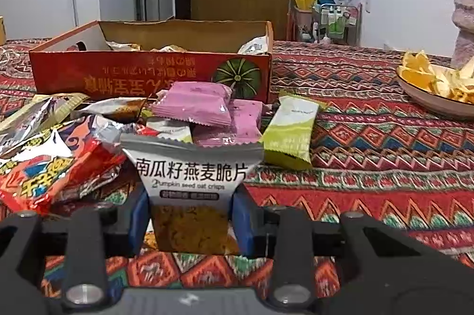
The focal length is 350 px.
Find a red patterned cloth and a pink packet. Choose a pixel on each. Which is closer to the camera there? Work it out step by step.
Red patterned cloth: pixel (424, 173), depth ≈ 28.4 cm
Pink packet: pixel (198, 102), depth ≈ 35.3 cm
Depths: 28.4 < 35.3
Answer: red patterned cloth
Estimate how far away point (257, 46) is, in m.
0.537
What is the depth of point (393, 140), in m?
0.337
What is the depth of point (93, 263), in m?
0.067
